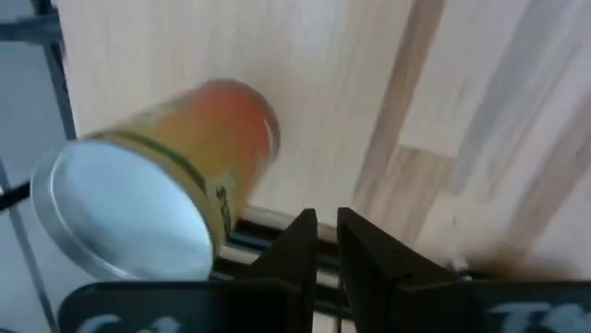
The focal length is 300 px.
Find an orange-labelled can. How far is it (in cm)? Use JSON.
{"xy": [166, 193], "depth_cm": 9.8}
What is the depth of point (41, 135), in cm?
115.7
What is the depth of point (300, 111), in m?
0.178
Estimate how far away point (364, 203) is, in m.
0.249
